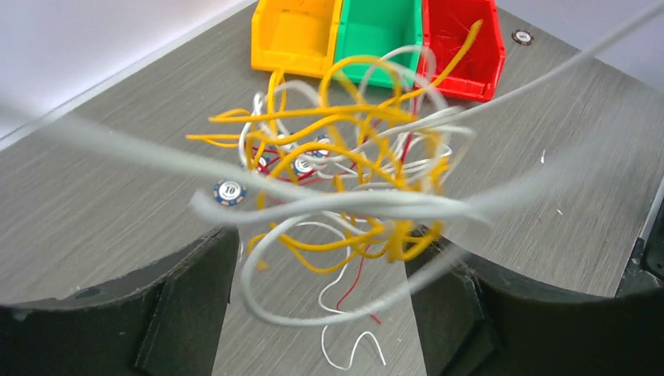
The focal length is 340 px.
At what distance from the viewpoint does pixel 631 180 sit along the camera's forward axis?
0.489 m

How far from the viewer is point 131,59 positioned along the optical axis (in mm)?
526

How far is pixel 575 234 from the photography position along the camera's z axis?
44.1 cm

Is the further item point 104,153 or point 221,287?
point 104,153

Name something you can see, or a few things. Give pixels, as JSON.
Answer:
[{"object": "cables", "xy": [345, 150]}]

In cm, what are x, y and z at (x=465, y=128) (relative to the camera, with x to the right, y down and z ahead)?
(20.2, -9.2, 51.1)

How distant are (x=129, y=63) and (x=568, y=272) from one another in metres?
0.687

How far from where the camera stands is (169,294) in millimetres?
81

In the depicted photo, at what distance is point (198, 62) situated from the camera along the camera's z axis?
1.751ft

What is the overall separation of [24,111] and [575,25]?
92.0 centimetres

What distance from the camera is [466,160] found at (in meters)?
0.484

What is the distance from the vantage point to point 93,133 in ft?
1.499

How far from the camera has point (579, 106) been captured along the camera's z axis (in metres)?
0.554

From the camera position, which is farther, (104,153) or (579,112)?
(579,112)

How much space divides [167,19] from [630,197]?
0.748 metres

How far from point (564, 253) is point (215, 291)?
0.460 metres

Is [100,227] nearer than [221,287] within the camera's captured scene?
No

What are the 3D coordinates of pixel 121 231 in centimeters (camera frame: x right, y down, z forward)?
(-24.8, 5.0, 39.7)
